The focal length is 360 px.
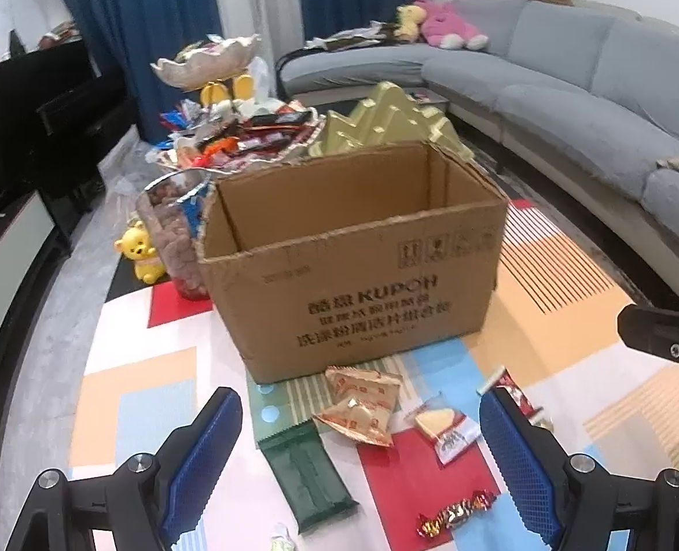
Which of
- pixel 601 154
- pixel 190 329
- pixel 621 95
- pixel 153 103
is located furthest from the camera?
pixel 153 103

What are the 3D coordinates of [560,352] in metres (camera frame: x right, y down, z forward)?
(0.226, 0.077, 0.308)

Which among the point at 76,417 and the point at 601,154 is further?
the point at 601,154

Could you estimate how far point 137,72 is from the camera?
74.49 inches

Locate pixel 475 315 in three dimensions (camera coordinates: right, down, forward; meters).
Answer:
(0.129, 0.038, 0.320)

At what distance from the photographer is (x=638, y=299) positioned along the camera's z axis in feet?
2.607

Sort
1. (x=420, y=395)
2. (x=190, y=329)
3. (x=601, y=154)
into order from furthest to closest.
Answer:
1. (x=601, y=154)
2. (x=190, y=329)
3. (x=420, y=395)

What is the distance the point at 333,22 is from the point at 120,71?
156.9cm

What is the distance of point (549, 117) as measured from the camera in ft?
2.996

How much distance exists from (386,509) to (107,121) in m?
2.168

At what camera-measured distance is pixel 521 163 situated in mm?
1371

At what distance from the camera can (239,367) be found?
34.8 centimetres

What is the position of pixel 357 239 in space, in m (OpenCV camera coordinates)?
(0.012, -0.024, 0.235)

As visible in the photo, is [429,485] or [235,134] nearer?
[429,485]

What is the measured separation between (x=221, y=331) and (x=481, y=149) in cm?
158.9

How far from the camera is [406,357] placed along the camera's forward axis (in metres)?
0.333

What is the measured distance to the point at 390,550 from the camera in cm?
20.3

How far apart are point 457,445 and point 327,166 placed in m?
0.284

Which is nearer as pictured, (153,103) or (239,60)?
(239,60)

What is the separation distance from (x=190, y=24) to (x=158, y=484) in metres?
2.641

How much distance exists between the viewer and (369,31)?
6.251 ft

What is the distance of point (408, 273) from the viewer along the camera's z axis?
0.264 m

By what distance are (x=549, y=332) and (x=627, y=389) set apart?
0.110m
